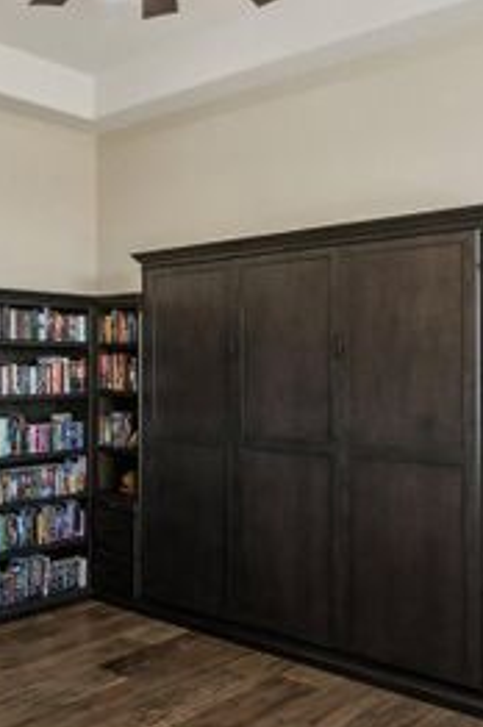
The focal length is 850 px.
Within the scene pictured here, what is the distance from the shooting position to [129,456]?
5.65 m

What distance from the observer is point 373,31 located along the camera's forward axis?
164 inches

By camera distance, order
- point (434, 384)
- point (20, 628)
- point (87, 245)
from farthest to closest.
point (87, 245) > point (20, 628) > point (434, 384)

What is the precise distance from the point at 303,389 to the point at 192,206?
166 cm

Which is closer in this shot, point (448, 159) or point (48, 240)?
point (448, 159)

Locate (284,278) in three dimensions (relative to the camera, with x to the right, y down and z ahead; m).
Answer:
(0.21, -0.44, 4.48)

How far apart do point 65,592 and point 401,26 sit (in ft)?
12.4

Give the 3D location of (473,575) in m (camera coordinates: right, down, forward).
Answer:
(0.98, 0.92, 3.90)

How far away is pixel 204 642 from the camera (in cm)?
471

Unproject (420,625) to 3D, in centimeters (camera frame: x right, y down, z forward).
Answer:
(79, 118, 404)

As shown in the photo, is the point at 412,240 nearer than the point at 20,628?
Yes

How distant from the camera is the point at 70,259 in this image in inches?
230

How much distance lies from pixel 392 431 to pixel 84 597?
248cm

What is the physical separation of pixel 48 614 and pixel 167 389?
156 cm

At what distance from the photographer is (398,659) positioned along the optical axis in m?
4.10

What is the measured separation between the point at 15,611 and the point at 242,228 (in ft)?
8.76

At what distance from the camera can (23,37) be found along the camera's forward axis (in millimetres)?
4702

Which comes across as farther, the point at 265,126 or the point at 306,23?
the point at 265,126

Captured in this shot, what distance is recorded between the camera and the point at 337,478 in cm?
429

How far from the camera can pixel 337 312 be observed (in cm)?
430

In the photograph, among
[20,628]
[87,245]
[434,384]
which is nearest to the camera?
[434,384]

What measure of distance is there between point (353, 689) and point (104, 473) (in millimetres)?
2236

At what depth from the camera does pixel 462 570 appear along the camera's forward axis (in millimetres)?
3935
